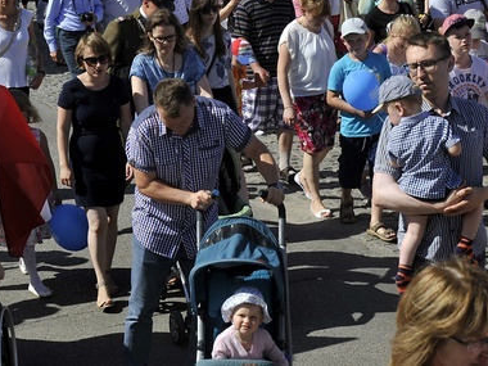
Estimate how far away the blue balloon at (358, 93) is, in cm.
818.8
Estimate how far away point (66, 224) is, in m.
7.246
